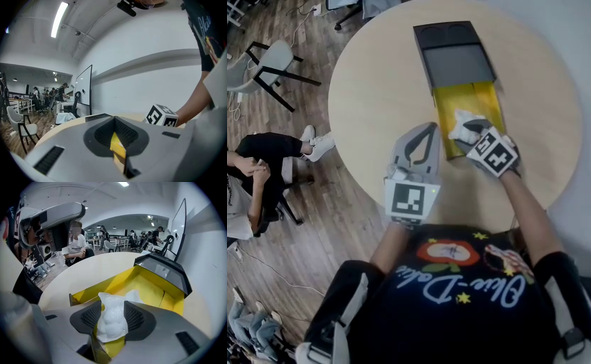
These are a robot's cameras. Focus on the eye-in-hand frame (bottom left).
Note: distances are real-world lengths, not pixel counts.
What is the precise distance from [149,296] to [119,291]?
0.111m

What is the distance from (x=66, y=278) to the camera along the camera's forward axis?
0.728 ft

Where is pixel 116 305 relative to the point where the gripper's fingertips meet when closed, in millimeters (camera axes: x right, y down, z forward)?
(18, 37, 33)

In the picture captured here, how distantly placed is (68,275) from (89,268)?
12.4 centimetres

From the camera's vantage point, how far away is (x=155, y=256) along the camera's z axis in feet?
0.769

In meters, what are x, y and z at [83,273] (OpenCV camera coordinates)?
(-0.151, -0.003, 0.259)

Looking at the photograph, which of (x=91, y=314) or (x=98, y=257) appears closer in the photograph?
(x=91, y=314)

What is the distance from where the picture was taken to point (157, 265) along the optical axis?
7.37 inches

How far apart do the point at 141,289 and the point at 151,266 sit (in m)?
0.098

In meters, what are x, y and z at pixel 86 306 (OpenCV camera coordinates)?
(-0.039, 0.049, 0.066)

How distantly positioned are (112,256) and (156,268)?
13.52 inches

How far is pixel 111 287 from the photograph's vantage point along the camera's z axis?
7.48 inches

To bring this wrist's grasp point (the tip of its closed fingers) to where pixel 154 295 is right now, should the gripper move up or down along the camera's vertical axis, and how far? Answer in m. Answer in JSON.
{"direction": "down", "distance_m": 0.028}

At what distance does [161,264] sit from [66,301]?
41.8 cm

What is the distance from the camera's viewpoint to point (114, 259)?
0.381 meters

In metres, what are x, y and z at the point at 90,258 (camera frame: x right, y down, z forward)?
(-0.178, -0.120, 0.397)

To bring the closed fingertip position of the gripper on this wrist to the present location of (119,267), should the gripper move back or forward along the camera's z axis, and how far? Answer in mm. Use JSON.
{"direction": "forward", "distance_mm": 200}

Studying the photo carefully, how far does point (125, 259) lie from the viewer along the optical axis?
0.392m

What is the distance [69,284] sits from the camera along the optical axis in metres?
0.200

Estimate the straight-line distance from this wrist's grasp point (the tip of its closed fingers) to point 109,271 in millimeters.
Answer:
184

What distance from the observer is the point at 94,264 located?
1.081ft

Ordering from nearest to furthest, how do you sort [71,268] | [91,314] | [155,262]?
[91,314]
[155,262]
[71,268]

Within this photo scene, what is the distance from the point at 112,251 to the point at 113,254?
2.926 ft

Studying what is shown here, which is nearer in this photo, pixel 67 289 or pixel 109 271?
pixel 67 289

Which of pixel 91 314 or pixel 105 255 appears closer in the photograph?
pixel 91 314

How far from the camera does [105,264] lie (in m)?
0.325

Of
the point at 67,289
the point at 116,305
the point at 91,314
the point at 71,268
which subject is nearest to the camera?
the point at 91,314
